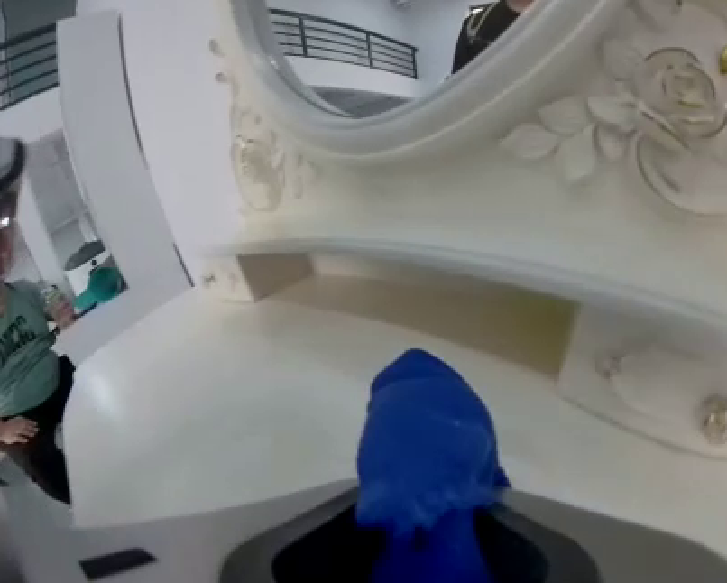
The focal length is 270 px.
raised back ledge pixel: (x=433, y=257)
